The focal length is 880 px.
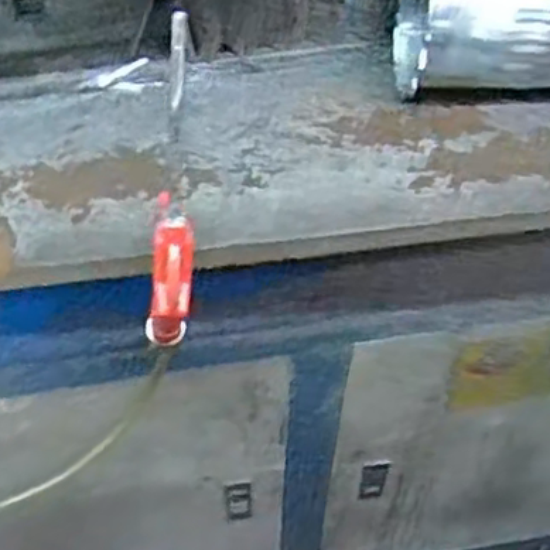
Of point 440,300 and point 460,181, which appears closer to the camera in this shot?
point 460,181

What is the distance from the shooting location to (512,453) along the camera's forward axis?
859 millimetres

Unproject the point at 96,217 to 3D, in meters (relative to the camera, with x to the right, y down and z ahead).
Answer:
(-0.105, -0.034, 0.511)

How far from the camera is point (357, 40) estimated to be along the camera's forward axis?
0.632 meters

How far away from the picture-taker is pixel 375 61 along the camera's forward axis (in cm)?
61.7

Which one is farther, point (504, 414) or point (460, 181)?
point (504, 414)

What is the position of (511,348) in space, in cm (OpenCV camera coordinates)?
(17.9, 5.6, 67.2)

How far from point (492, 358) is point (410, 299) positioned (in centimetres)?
12.5

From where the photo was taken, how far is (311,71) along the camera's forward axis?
0.615 meters

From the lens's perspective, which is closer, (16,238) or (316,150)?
(16,238)

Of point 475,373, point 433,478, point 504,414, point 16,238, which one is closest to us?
point 16,238

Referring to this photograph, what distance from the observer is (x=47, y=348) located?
0.561 metres

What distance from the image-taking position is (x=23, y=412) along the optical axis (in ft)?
2.099

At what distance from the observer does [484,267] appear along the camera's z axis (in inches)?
22.43

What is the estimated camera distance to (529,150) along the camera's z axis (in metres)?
0.553

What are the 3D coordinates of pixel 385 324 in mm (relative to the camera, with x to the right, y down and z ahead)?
(78, 35, 626)

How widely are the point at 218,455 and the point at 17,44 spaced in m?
0.374

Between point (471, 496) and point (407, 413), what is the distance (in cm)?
22.9

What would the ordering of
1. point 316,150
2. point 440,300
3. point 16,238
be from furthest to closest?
1. point 440,300
2. point 316,150
3. point 16,238

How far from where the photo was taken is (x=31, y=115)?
58.8 cm

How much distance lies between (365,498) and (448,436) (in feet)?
0.433

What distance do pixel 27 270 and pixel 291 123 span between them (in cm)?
19.6

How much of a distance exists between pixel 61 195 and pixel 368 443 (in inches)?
15.52
